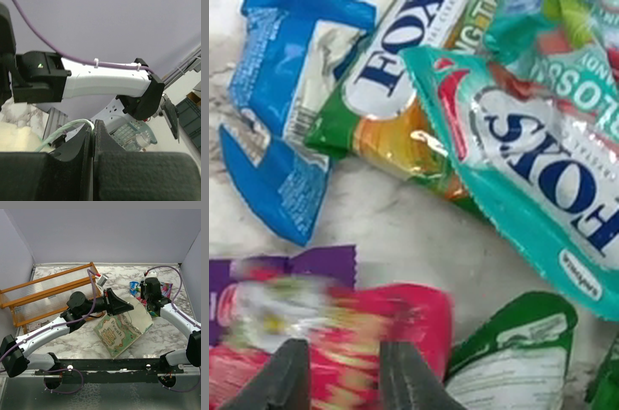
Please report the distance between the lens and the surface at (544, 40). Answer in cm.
approximately 25.8 cm

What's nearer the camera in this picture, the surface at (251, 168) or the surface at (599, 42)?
the surface at (599, 42)

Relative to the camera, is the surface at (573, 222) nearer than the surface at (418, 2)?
yes

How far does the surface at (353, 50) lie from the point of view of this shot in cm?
approximately 31.4 cm

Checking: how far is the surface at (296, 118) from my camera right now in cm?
approximately 29.6 cm

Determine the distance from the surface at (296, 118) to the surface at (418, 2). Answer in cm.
approximately 7.6 cm

